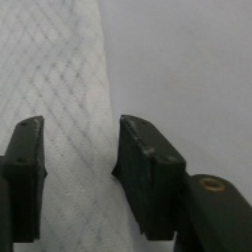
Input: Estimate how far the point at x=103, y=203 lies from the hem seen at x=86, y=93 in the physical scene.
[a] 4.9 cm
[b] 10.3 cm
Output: a
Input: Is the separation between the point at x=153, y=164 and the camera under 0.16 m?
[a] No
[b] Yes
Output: b
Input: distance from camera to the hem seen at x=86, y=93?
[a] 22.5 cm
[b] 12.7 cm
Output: b
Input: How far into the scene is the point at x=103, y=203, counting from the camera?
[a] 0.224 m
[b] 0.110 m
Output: b
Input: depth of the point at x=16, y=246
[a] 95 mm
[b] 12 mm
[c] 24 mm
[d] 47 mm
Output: a
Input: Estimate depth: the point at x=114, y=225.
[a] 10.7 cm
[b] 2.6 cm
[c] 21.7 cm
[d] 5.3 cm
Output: a
